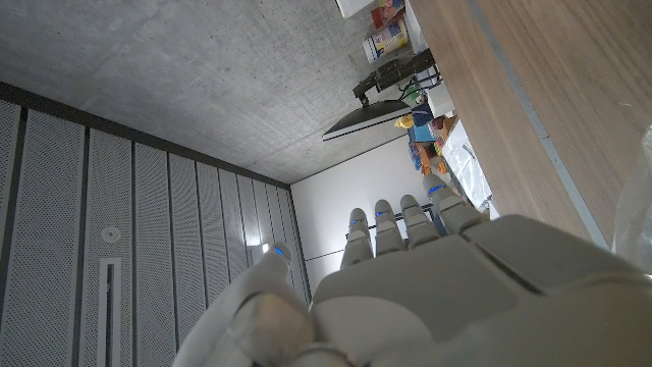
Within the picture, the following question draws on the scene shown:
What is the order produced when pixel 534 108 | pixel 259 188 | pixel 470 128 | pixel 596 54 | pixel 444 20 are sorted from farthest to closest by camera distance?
pixel 259 188 → pixel 470 128 → pixel 444 20 → pixel 534 108 → pixel 596 54

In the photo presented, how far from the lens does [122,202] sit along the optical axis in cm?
119.9

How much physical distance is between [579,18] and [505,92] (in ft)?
0.463

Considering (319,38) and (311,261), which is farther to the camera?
(311,261)

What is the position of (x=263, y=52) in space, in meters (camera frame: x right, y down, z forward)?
(-0.316, -0.649, 1.120)

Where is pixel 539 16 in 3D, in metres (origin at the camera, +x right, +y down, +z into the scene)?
(0.193, -0.149, 0.206)

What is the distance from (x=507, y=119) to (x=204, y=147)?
1.848 metres

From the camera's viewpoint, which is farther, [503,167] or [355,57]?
[355,57]

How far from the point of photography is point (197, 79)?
1.167 meters

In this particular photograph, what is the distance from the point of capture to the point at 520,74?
0.262 metres

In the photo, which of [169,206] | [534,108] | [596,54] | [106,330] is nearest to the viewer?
[596,54]

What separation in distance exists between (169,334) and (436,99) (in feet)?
5.282

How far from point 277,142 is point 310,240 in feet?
3.750

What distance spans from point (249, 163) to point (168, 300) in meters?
1.186

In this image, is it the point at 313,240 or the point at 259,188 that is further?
the point at 313,240

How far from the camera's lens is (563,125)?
221mm

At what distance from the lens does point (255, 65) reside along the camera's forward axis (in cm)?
118.0

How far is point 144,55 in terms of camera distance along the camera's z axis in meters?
0.991

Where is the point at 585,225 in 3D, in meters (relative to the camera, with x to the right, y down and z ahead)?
(0.271, 0.030, 0.237)

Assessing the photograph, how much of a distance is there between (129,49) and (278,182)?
175.0 cm

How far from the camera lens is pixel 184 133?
1.514 metres

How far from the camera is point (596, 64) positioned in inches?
6.67

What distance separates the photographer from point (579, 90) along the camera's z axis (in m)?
0.191
